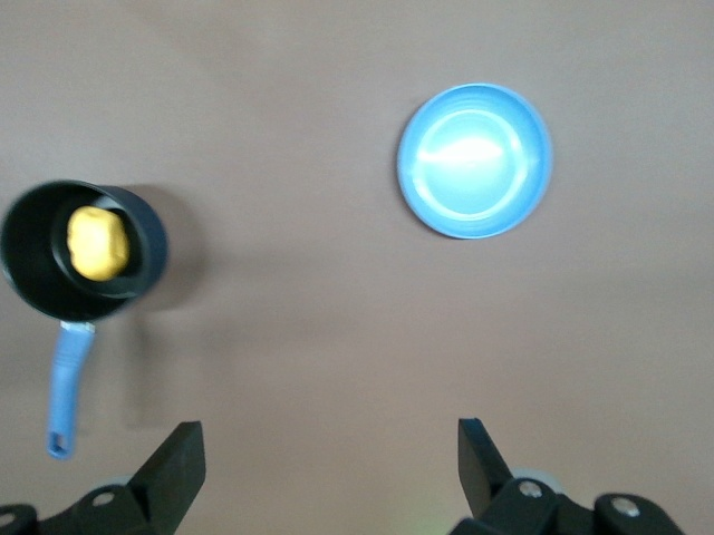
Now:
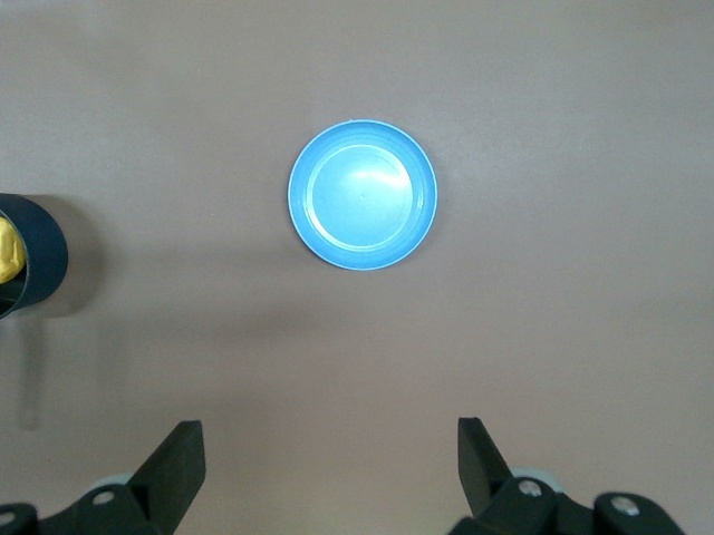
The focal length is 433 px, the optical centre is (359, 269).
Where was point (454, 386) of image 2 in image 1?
[567, 351]
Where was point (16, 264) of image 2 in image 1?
[122, 258]
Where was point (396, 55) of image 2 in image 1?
[500, 15]
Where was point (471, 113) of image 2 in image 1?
[577, 71]
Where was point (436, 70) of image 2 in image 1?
[541, 29]
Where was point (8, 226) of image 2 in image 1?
[115, 220]
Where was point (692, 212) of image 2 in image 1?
out of view
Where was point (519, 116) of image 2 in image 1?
[626, 71]
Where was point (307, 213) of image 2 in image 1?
[416, 182]
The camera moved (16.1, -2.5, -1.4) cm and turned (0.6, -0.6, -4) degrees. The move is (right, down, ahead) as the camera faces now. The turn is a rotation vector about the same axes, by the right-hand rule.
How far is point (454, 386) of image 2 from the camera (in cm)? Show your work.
Match in image 1: (567, 351)
Lens distortion: small
With the camera's turn undone = (567, 351) rotated by (-0.6, 0.6, 4) degrees = (567, 371)
Shift in x = 567 - 454 = 113 px
Pixels from centre = 567 - 359 = 208 px
Depth = (focal length · move right - pixels from centre · move ahead) / shift = (433 · 16.1 - 208 · (-1.4)) / 113 = (6971.3 - (-291.2)) / 113 = 7262.5 / 113 = 64.3 cm
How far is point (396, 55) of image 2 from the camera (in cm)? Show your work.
Match in image 1: (500, 15)
Lens distortion: small
With the camera's turn undone = (500, 15) rotated by (-0.6, 0.6, 4) degrees = (521, 31)
Shift in x = 521 - 396 = 125 px
Pixels from centre = 521 - 359 = 162 px
Depth = (focal length · move right - pixels from centre · move ahead) / shift = (433 · 16.1 - 162 · (-1.4)) / 125 = (6971.3 - (-226.8)) / 125 = 7198.1 / 125 = 57.6 cm
